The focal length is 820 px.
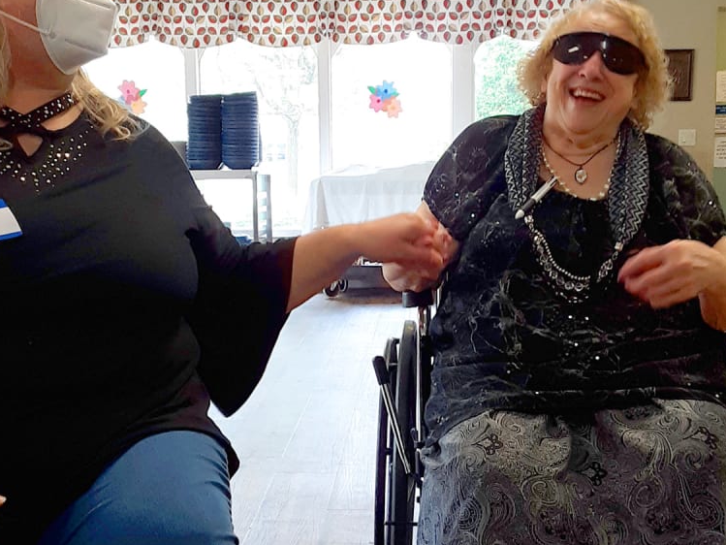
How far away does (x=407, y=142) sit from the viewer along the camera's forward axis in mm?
6298

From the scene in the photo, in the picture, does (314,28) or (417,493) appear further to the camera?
(314,28)

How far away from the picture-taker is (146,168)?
1141mm

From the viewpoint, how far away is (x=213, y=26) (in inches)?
241

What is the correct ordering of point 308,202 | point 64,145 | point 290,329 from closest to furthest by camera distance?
point 64,145 → point 290,329 → point 308,202

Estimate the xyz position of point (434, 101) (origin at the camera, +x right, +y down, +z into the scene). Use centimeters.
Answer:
(55, -130, 624)

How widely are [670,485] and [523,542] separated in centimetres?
23

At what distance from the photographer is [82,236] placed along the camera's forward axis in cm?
101

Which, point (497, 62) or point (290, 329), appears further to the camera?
point (497, 62)

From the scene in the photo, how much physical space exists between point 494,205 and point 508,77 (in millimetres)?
4838

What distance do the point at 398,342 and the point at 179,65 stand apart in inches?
203

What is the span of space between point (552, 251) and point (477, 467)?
44 centimetres

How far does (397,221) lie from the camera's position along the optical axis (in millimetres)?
1302

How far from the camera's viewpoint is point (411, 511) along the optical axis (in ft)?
5.36

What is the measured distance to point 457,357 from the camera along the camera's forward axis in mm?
1452

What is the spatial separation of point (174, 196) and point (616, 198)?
2.66 feet

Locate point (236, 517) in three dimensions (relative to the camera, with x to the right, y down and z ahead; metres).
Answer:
(-0.33, 0.64, 2.13)

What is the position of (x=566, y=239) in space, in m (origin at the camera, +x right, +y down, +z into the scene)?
(0.36, -0.06, 1.47)

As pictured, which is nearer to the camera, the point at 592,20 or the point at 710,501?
the point at 710,501

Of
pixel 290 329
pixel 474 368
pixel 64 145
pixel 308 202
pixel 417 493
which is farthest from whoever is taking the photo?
pixel 308 202

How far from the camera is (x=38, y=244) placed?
0.98m

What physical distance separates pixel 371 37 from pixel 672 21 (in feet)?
7.10

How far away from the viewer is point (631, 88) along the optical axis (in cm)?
163
